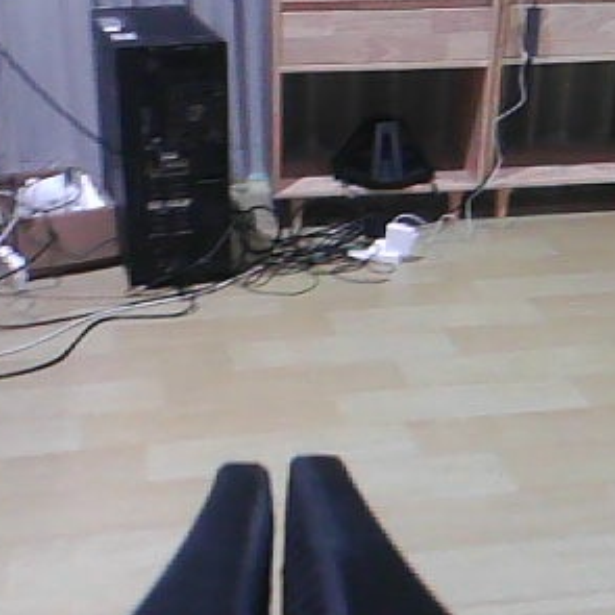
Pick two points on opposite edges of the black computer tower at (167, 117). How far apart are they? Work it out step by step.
Actual size ≈ 71.3 cm
Opposite edges: (154, 4), (187, 283)
Size in pixels = √((187 − 154)² + (283 − 4)²) = 281 px
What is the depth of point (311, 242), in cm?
271.0
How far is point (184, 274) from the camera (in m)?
2.44
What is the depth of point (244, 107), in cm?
302.2
